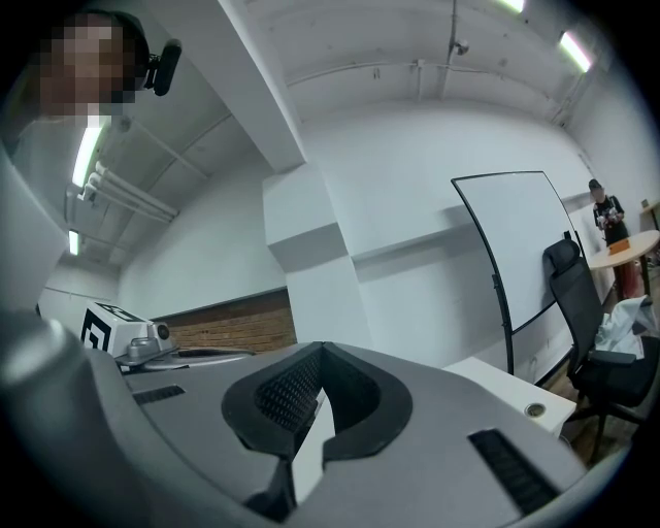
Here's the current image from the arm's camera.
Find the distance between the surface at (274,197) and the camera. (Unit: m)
Approximately 0.876 m.

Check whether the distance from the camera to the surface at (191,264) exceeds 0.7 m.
yes

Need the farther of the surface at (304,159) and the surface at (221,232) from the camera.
Probably the surface at (221,232).

